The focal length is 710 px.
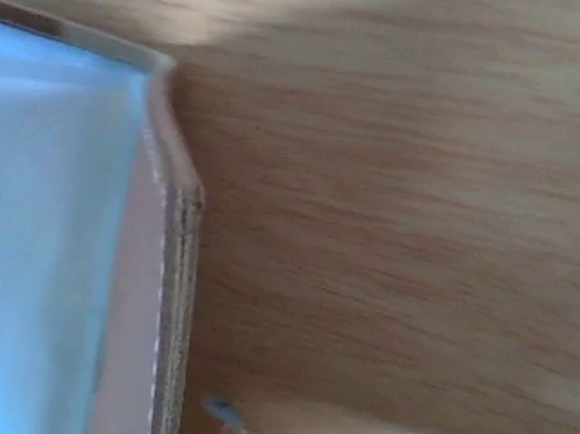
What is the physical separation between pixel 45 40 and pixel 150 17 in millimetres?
20

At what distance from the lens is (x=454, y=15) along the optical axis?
10.5cm

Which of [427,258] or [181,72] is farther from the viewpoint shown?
[181,72]

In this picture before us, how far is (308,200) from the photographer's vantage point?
0.395 feet

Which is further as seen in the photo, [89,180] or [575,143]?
[89,180]

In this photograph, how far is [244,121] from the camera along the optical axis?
0.125 metres

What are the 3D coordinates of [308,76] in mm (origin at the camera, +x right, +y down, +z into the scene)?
(3, -23, 118)

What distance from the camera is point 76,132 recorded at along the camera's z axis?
12.0cm

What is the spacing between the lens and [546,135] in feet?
0.330

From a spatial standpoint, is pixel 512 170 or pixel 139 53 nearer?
pixel 512 170

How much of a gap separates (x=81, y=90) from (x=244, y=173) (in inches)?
1.22

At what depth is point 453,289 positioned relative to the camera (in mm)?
109

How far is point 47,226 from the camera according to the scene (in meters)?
0.123

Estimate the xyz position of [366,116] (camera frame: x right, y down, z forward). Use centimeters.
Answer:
(1.2, -1.6, 11.4)

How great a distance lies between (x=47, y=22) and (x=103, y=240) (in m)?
0.046

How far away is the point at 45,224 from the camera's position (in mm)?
122

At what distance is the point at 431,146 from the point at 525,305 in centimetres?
2.7

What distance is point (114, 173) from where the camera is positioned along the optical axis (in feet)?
0.403

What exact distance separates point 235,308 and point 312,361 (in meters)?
0.018

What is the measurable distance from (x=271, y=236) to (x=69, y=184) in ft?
0.119

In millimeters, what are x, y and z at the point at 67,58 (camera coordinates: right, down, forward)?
(-40, -28, 125)
